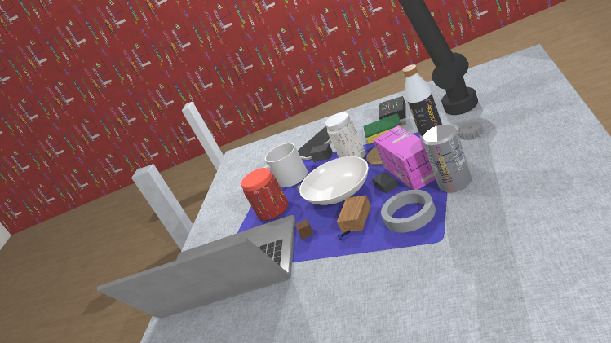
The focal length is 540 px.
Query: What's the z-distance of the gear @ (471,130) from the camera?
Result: Approximately 120.3 cm.
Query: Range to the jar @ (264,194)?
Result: Looks like 122.8 cm.
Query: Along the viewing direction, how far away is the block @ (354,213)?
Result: I'd say 109.8 cm.
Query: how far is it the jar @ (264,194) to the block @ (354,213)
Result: Roughly 23.5 cm.
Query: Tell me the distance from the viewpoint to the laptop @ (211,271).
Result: The camera is 97.5 cm from the laptop @ (211,271).
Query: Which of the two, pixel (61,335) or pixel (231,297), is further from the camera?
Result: Pixel (61,335) sits farther back.
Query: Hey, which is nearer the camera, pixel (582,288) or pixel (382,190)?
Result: Pretty sure it's pixel (582,288).
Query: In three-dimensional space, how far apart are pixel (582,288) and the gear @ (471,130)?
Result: Estimated: 49.8 cm.
